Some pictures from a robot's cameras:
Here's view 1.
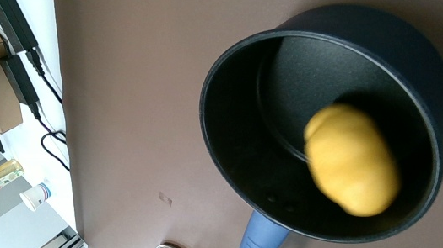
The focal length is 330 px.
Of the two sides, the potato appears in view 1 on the right.
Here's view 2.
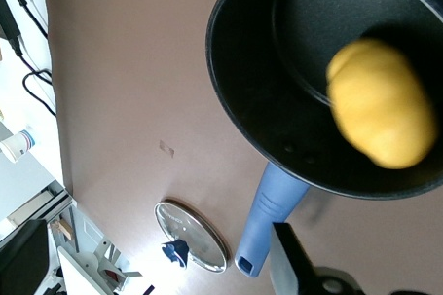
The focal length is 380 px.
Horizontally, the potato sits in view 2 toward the right.
